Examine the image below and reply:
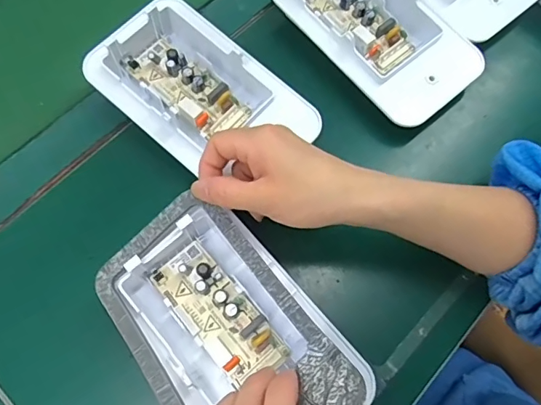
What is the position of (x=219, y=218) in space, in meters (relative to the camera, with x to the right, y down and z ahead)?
(-0.032, 0.010, 0.302)

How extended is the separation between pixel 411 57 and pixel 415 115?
0.191 feet

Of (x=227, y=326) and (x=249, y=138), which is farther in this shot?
(x=227, y=326)

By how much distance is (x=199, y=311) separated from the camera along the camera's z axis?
32.4 centimetres

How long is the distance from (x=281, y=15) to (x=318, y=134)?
116 mm

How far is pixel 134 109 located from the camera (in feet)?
1.16

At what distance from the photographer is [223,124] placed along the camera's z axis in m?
0.36

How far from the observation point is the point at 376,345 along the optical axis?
0.48m

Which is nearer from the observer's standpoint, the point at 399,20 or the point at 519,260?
the point at 519,260

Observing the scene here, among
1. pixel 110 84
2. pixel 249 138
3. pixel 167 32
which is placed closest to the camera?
pixel 249 138

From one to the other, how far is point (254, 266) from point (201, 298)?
0.06m

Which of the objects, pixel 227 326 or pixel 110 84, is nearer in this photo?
pixel 227 326

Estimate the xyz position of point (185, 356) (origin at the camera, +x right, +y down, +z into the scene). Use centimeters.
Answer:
(-5.7, 10.4, 32.0)

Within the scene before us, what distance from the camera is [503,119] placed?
0.39 meters

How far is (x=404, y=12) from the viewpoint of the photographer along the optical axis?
39.9 centimetres

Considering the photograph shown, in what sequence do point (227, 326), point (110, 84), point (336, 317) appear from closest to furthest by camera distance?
point (227, 326) → point (110, 84) → point (336, 317)

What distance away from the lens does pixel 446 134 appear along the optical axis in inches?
15.11

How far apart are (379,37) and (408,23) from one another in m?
0.03

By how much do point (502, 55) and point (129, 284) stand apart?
1.199ft

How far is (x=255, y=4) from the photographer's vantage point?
1.391 ft

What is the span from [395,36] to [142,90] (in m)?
0.22

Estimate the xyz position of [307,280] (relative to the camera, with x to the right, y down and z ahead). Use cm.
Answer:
(3.9, 8.1, 48.9)

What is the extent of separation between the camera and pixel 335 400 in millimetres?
252
